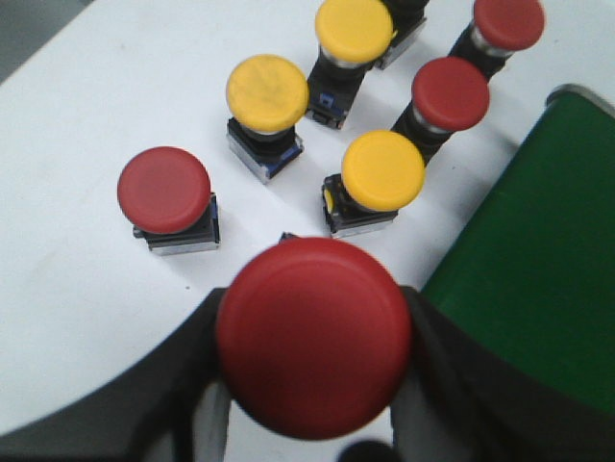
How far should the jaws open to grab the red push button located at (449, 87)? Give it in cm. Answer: roughly 3.8 centimetres
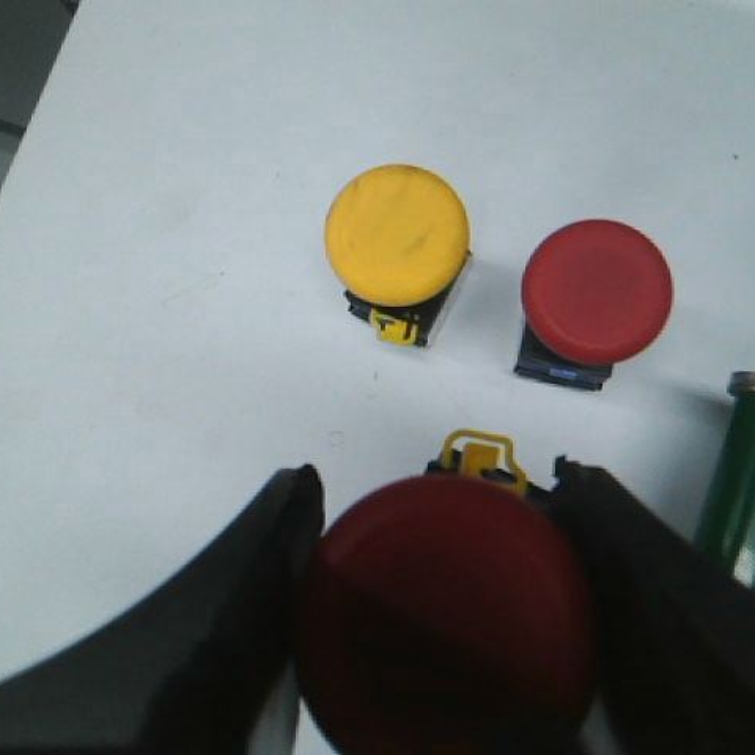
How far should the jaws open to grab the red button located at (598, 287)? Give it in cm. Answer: roughly 3.8 centimetres
